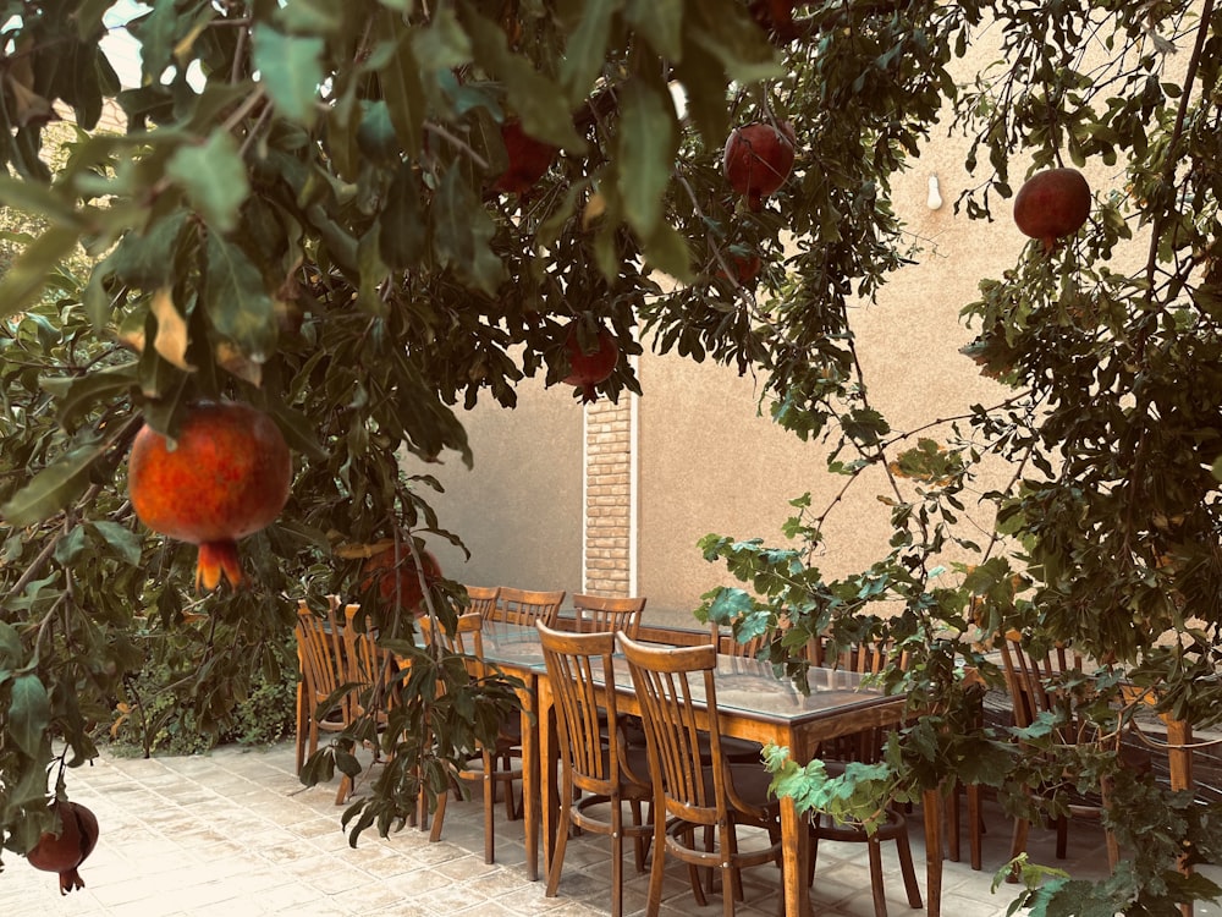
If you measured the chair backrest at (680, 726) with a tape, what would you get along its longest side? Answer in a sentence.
I make the chair backrest at (680, 726) about 0.55 metres.

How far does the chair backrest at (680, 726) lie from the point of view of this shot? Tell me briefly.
Roughly 4.43 metres.

